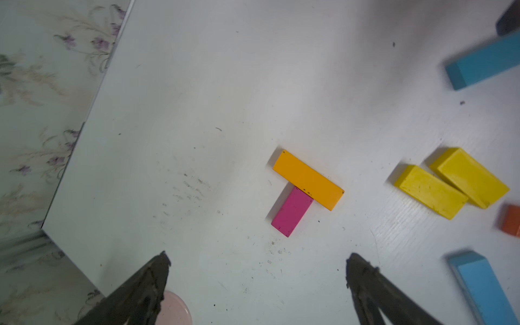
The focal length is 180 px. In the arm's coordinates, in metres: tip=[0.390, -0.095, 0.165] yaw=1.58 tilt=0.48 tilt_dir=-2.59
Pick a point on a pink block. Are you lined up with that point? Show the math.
Pink block: pixel (298, 201)
Going straight down, the gripper lands at: (288, 190)
Offset right in the picture ≈ 0.016 m
Offset up in the picture ≈ -0.009 m
Picture right, in the arm's axes = (cos(yaw), sin(yaw)) = (cos(1.58), sin(1.58)) = (-0.009, 1.000)
Picture up, in the arm's axes = (-sin(yaw), cos(yaw)) = (-1.000, -0.009)
Move = offset right × picture right + offset up × picture up = 0.016 × (-0.009, 1.000) + (-0.009) × (-1.000, -0.009) = (0.009, 0.016) m
Target = tip + move = (0.390, -0.095) + (0.009, 0.016) = (0.399, -0.079) m
Length of the move = √(0.009² + 0.016²) = 0.018 m
Lined up (within 0.02 m)? 0.018 < 0.02, so yes
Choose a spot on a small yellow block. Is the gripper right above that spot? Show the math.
Small yellow block: pixel (426, 188)
Going straight down, the gripper lands at: (288, 190)
Offset right in the picture ≈ 0.156 m
Offset up in the picture ≈ 0.013 m
Picture right, in the arm's axes = (cos(yaw), sin(yaw)) = (cos(1.58), sin(1.58)) = (-0.009, 1.000)
Picture up, in the arm's axes = (-sin(yaw), cos(yaw)) = (-1.000, -0.009)
Move = offset right × picture right + offset up × picture up = 0.156 × (-0.009, 1.000) + 0.013 × (-1.000, -0.009) = (-0.014, 0.156) m
Target = tip + move = (0.390, -0.095) + (-0.014, 0.156) = (0.376, 0.061) m
Length of the move = √((-0.014)² + 0.156²) = 0.157 m
Lined up (within 0.02 m)? 0.157 ≥ 0.02, so no
